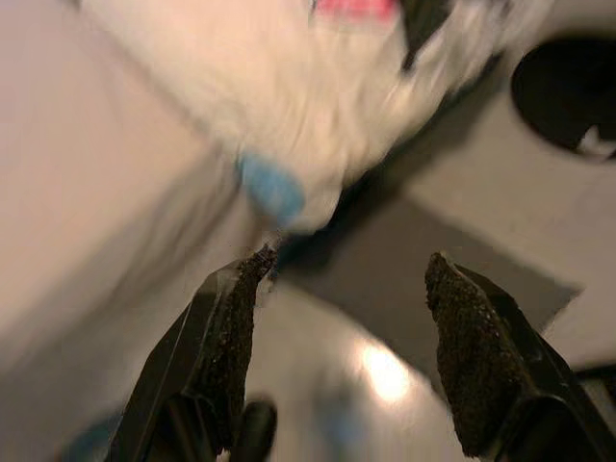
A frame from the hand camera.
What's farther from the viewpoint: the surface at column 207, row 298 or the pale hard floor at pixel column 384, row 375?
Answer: the pale hard floor at pixel column 384, row 375
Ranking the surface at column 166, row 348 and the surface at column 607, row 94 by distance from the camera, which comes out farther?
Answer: the surface at column 607, row 94
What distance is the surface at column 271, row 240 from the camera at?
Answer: 58.2 cm
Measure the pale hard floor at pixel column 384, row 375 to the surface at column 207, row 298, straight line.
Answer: 65.5 cm
